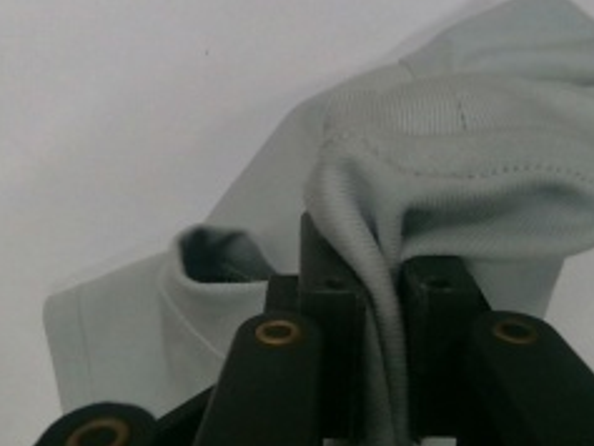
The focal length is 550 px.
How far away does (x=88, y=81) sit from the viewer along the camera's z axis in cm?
27.4

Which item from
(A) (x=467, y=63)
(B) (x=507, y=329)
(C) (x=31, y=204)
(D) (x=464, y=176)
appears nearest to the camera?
(B) (x=507, y=329)

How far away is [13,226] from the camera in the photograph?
264mm

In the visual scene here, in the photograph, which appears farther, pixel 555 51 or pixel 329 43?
pixel 329 43

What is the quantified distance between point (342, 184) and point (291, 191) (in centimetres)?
16.0

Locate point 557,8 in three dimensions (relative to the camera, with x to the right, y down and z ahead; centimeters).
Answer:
(12.8, -10.6, 26.3)

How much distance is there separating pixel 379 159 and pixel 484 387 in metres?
0.044

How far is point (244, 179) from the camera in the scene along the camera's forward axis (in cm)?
26.2

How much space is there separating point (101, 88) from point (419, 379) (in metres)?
0.242

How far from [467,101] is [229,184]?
163mm

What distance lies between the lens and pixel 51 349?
25.4cm

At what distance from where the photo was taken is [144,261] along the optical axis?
25.8cm

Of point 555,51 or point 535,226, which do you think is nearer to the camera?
point 535,226

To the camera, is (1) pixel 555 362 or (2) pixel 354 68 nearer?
(1) pixel 555 362

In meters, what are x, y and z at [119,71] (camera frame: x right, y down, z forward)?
(-0.090, -0.077, 0.274)

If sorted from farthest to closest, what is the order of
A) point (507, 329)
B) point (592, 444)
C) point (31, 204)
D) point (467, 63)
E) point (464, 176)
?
point (31, 204) → point (467, 63) → point (464, 176) → point (507, 329) → point (592, 444)

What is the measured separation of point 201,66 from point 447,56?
0.393 ft

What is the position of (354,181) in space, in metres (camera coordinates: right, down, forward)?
(0.010, -0.007, 0.096)

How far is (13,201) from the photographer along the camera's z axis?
0.266 metres

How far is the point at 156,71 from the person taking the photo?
0.897 feet

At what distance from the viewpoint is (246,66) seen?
272 mm

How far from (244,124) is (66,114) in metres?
0.089

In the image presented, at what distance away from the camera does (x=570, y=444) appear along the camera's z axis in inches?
2.05
